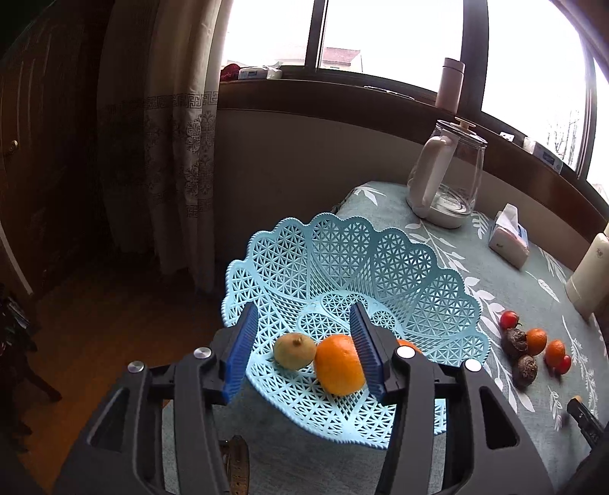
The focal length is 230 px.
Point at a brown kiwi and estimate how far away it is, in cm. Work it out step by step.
Position in the image: (294, 350)
Opposite edges: (273, 345), (314, 357)
Apparent size = √((314 − 273)² + (357 − 345)²) = 43 px
Actual size ≈ 2.7 cm
Depth = focal length × actual size / apparent size = 230 × 2.7 / 43 = 14.4 cm
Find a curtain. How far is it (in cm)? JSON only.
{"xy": [171, 133], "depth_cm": 71.8}
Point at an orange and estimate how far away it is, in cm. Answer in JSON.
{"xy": [336, 365], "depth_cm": 13.3}
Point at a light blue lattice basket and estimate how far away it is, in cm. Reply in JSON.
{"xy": [342, 259], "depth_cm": 24.4}
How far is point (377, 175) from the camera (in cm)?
61.4
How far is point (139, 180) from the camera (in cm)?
91.7
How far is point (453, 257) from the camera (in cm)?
30.7
